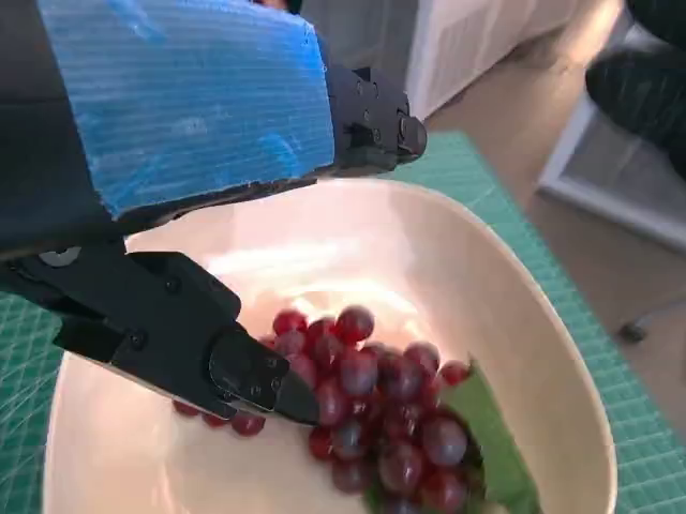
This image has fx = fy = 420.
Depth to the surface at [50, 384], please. 23.3 centimetres.
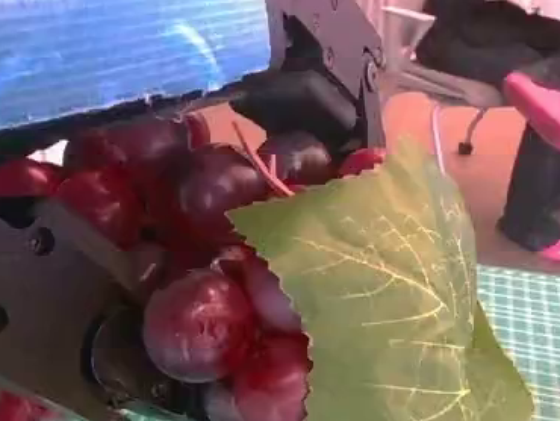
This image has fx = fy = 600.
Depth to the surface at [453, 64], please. 166.2 centimetres.
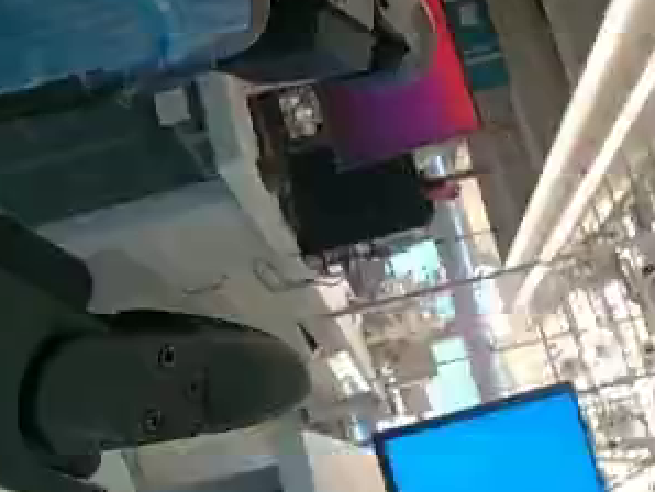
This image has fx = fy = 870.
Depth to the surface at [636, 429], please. 580.6 centimetres.
